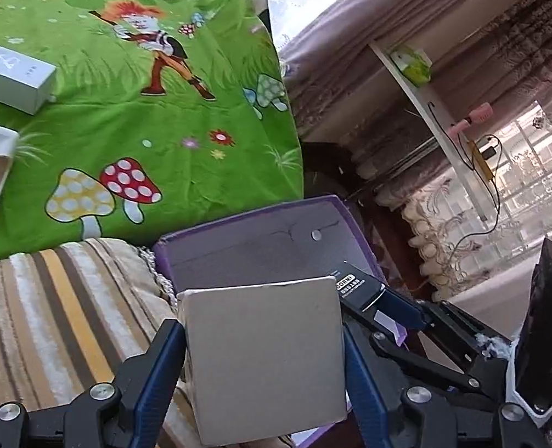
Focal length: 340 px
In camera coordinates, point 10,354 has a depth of 11.9 centimetres.
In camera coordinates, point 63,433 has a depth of 5.2 centimetres.
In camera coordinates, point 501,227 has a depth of 142.8 centimetres.
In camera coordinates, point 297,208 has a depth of 45.4 centimetres.
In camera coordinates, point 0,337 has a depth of 12.2 centimetres.
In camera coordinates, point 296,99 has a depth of 118.0 centimetres.
